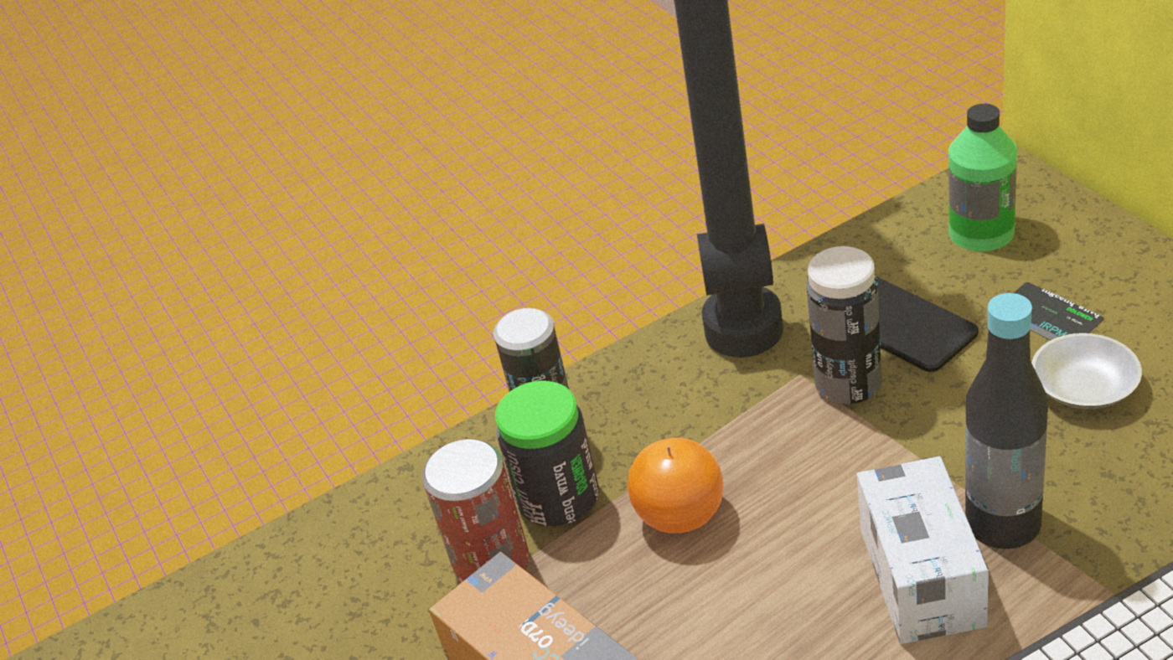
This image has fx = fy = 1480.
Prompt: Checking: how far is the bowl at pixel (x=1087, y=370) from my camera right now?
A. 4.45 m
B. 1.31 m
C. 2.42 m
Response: B.

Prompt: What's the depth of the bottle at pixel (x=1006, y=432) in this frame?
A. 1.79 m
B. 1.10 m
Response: B.

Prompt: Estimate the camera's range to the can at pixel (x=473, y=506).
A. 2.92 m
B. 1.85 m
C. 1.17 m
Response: C.

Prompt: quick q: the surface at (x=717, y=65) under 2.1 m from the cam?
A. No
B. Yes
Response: B.

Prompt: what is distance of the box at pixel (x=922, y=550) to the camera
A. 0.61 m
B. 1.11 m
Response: B.

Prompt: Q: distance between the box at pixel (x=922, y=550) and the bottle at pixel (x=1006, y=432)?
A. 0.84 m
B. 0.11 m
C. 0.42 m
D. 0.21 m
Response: B.

